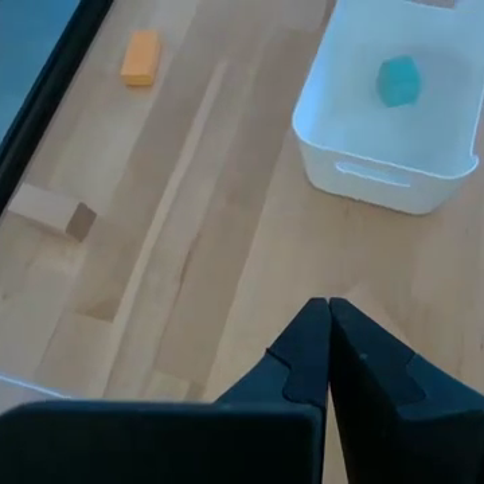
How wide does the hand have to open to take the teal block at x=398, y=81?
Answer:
4.1 cm
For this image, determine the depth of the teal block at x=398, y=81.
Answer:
40.1 cm
